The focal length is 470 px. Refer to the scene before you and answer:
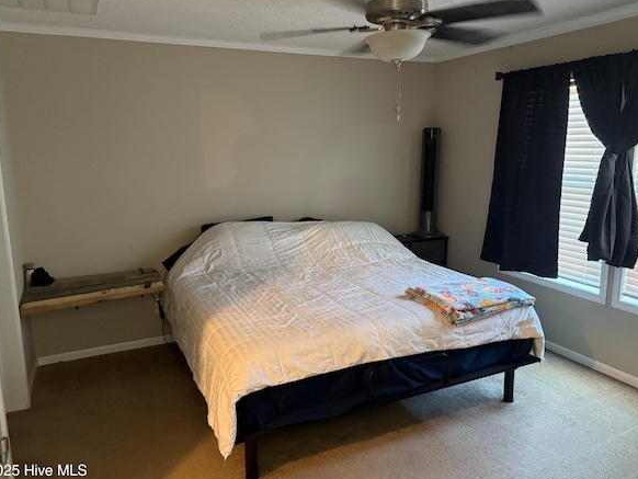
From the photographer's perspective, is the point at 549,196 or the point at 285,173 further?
the point at 285,173

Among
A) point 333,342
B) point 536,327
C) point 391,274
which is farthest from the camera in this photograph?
point 391,274

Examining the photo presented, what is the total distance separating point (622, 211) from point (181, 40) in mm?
3216

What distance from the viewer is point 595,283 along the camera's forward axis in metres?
3.25

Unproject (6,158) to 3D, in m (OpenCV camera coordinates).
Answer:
(-1.96, -0.51, 2.97)

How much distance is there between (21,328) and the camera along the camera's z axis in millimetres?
2853

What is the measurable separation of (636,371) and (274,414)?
2.39 meters

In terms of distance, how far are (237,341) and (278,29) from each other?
217 centimetres

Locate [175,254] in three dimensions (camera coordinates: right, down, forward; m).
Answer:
(-1.10, 0.12, 3.64)

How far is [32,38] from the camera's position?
308 cm

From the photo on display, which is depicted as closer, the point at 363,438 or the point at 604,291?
the point at 363,438

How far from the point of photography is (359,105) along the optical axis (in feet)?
13.7

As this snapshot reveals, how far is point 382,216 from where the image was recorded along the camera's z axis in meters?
4.48

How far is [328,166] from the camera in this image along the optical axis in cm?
415

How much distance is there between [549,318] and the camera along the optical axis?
11.6ft

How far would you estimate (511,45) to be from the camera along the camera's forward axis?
3604mm

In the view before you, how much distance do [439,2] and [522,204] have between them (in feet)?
5.46

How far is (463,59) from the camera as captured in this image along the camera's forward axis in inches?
162

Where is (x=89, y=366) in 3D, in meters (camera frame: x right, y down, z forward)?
(-1.62, 0.90, 3.38)

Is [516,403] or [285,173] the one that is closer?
[516,403]

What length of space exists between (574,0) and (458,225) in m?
2.12

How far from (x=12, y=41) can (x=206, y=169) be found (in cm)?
147

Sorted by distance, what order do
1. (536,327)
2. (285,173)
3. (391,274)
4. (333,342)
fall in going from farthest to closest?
(285,173), (391,274), (536,327), (333,342)
